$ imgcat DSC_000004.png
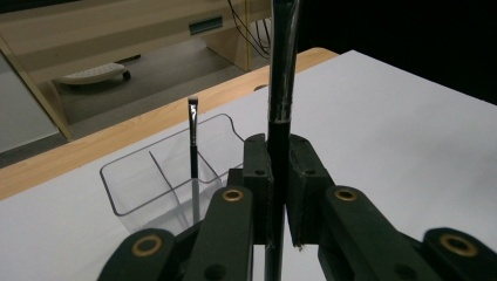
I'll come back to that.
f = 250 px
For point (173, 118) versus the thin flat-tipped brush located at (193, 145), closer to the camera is the thin flat-tipped brush located at (193, 145).
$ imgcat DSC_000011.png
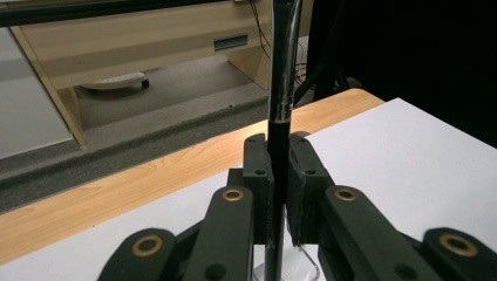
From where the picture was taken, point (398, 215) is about 325 mm away.
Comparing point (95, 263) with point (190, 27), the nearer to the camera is point (95, 263).
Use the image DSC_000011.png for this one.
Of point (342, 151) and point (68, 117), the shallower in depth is point (342, 151).
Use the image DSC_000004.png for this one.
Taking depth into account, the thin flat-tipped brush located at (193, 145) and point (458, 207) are 305 mm apart.
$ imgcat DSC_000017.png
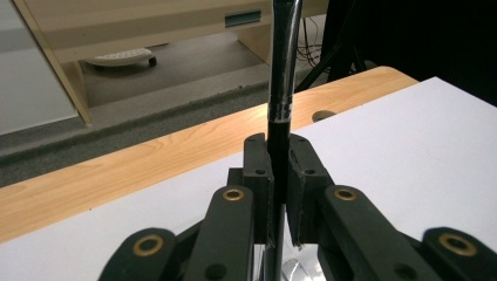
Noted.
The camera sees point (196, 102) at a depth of 1425 mm.
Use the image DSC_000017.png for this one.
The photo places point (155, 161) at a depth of 340 mm.
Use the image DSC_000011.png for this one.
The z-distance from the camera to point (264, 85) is 1753 mm.
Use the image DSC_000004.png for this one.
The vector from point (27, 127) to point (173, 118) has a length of 1146 mm.
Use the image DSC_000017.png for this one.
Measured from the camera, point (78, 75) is 1440 mm away.
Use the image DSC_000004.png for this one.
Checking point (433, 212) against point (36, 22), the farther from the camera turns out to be point (36, 22).
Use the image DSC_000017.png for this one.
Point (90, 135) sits 1230 mm from the camera.
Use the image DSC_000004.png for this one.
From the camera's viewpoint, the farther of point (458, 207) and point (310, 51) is point (310, 51).
